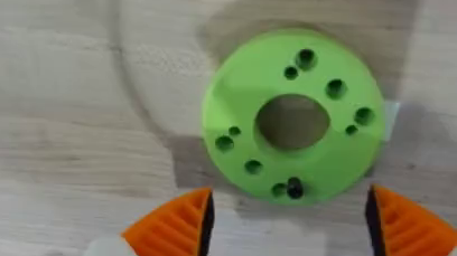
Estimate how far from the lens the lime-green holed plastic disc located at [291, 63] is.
Approximately 183 millimeters.

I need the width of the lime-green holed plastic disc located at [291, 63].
Approximately 87 millimeters.

